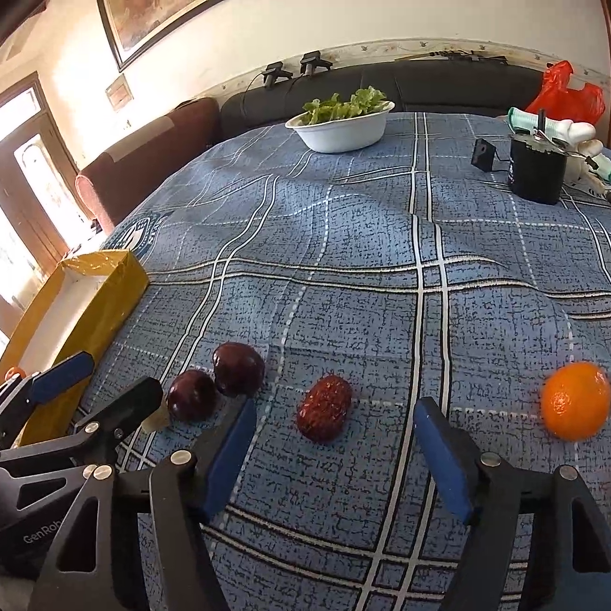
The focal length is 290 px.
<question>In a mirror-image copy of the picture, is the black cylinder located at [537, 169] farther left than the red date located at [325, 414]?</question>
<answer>yes</answer>
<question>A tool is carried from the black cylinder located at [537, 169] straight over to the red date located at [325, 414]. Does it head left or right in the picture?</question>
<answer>left</answer>
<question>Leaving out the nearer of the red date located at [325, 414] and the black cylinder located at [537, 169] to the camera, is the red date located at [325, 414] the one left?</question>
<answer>no</answer>
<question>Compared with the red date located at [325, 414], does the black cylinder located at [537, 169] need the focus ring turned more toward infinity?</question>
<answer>yes</answer>
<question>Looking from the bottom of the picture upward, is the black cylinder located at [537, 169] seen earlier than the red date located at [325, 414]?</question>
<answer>no</answer>
